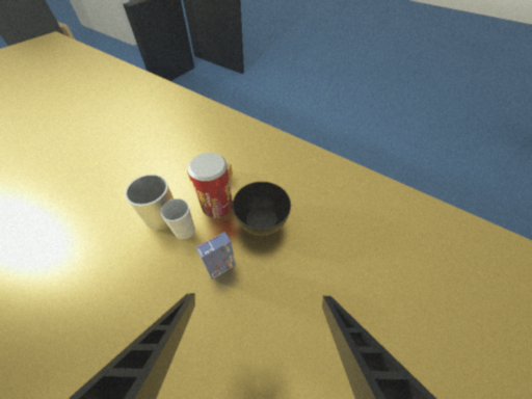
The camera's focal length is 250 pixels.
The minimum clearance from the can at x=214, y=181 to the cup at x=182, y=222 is 2.4cm.
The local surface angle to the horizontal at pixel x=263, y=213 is 1 deg.
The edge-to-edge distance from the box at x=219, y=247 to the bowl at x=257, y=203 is 4.3cm.
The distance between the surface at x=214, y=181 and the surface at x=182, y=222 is 9.2cm.
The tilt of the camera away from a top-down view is 37 deg.
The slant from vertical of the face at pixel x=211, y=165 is 90 deg.
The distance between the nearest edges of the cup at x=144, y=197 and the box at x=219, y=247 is 12.1cm.
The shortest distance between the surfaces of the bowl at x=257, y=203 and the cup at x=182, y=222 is 7.4cm.
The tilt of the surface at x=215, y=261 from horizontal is 90 deg.
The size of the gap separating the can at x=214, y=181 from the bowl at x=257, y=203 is 1.3cm.
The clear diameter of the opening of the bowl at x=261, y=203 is 10.5cm.
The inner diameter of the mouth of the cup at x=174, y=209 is 4.4cm.
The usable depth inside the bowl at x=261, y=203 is 5.5cm.
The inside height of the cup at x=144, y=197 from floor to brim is 8.2cm.
